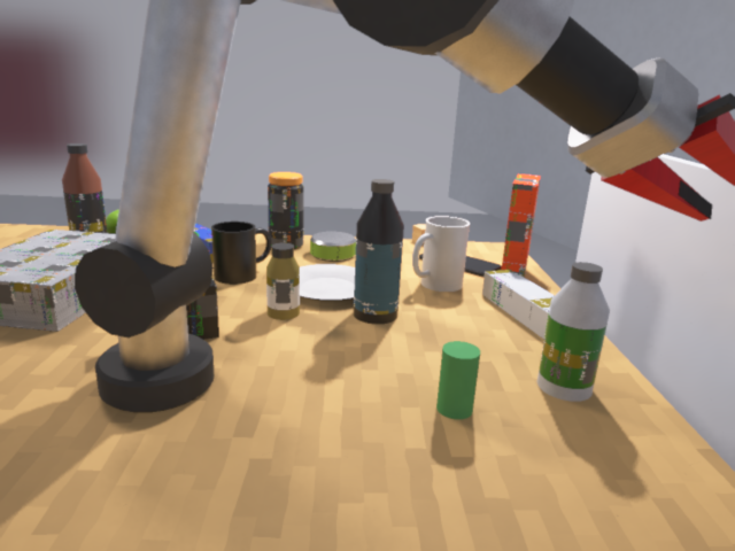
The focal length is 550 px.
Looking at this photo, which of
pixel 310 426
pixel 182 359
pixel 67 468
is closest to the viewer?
pixel 67 468

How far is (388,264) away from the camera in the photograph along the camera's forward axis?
0.718m

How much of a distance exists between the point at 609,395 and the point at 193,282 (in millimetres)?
460

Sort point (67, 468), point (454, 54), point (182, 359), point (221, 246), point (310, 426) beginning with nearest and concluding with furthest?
point (454, 54)
point (67, 468)
point (310, 426)
point (182, 359)
point (221, 246)

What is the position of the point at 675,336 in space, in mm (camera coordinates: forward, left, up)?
(810, -458, -91)

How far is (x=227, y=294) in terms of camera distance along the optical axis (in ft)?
2.690

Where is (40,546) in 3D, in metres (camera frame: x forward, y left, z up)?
(0.380, 0.228, -0.189)

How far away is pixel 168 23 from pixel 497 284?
0.571 meters

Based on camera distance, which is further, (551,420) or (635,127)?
(551,420)

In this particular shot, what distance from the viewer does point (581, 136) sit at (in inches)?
13.49

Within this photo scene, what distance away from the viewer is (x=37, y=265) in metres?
0.722

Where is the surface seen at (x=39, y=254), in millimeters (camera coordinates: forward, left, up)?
(765, 460, 30)

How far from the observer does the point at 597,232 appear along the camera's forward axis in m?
1.079

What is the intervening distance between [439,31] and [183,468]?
394mm

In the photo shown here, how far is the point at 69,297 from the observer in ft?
2.292

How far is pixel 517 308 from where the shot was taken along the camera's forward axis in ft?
2.547

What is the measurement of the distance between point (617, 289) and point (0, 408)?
93.9 cm

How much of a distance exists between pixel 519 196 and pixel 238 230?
45.6 centimetres

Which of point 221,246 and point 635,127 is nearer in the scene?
point 635,127

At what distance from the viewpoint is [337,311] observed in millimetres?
779

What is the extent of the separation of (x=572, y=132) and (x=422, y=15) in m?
0.151

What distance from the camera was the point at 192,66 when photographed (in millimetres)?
429
